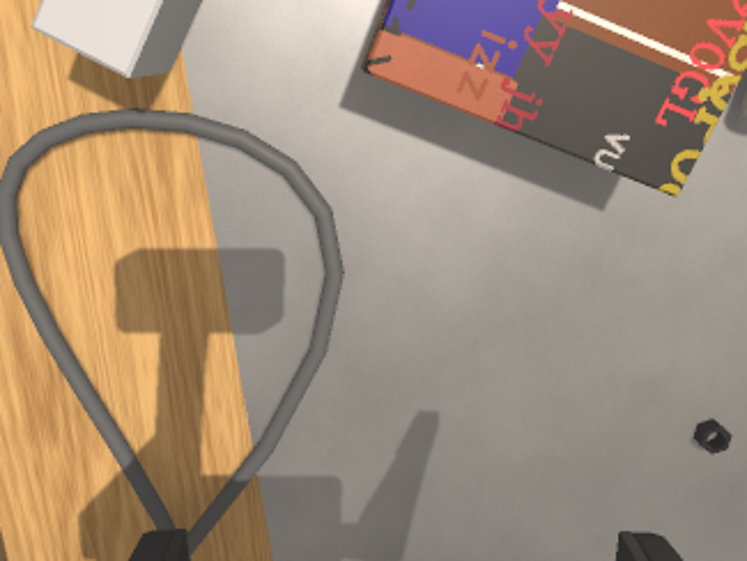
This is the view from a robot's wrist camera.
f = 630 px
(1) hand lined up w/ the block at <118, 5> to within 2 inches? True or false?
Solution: false
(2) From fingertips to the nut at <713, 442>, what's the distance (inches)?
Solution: about 6.6 inches
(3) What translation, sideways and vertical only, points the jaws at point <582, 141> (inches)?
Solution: right: 2.0 inches / up: 2.3 inches
